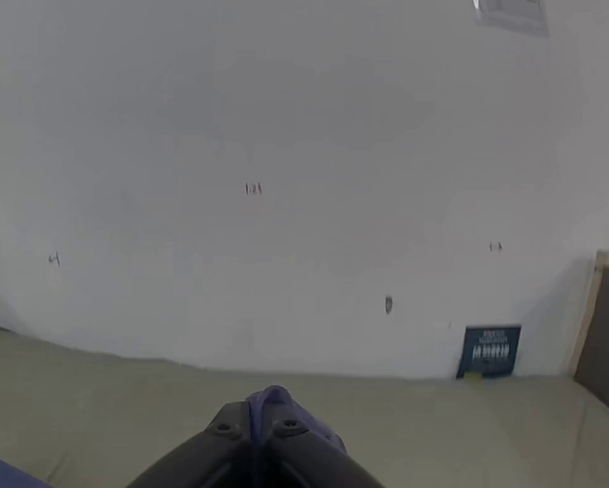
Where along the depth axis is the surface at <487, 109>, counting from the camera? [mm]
761 mm.
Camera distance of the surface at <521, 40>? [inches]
28.1 in, roughly.
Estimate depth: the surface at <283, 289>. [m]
I'd estimate 0.874 m.
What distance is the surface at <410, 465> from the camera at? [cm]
54.6 cm, roughly.
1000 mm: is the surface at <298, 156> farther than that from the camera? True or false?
False
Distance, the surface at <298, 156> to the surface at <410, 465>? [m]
About 0.680 m.
